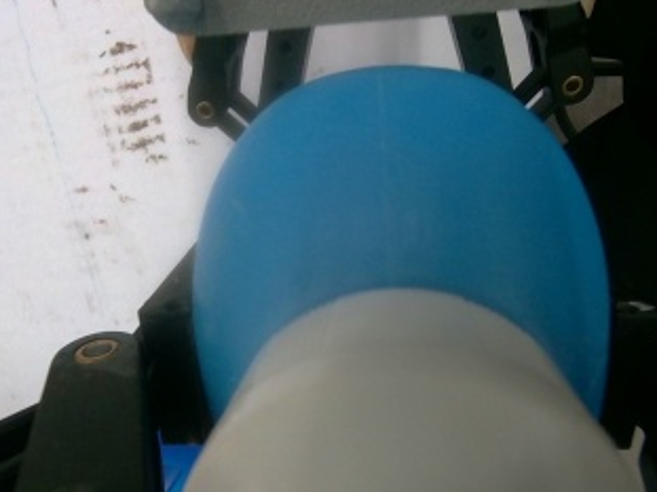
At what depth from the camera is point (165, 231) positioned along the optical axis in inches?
11.96

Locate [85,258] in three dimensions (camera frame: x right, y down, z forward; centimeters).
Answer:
(-16.8, 0.9, 31.9)

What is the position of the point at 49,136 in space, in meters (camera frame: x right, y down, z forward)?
(-0.180, -0.071, 0.296)

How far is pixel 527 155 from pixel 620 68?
415mm

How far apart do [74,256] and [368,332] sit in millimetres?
314

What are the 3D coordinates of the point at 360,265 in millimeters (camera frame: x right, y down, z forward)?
(5, 3, 76)

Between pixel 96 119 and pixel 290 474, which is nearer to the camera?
pixel 290 474

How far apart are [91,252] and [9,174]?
0.242ft

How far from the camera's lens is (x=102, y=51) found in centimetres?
27.5

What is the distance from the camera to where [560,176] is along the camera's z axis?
84 mm

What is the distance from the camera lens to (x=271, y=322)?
8.0 cm

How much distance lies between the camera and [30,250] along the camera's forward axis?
0.323 meters

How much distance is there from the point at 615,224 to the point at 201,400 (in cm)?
38.7

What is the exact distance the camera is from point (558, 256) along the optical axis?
0.266 feet

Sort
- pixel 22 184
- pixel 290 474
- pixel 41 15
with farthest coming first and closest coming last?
pixel 22 184, pixel 41 15, pixel 290 474

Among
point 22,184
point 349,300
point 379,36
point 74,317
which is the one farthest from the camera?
point 74,317

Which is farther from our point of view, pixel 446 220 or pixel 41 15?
pixel 41 15

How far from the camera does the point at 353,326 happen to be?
6.6 cm

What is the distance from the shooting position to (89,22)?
10.68 inches

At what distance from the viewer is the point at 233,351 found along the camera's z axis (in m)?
0.085

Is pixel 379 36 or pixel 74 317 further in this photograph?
pixel 74 317

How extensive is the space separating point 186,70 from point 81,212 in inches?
4.78
